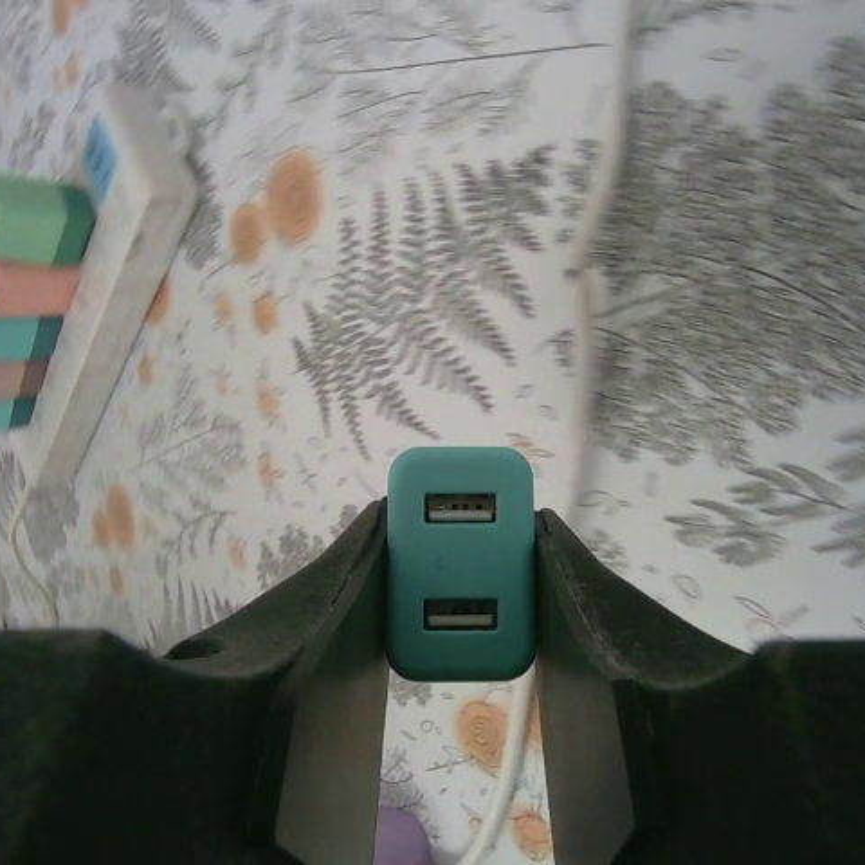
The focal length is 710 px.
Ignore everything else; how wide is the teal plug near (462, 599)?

About 2.2 cm

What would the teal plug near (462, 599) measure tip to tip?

About 3.9 cm

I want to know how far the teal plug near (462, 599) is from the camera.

About 11.8 cm

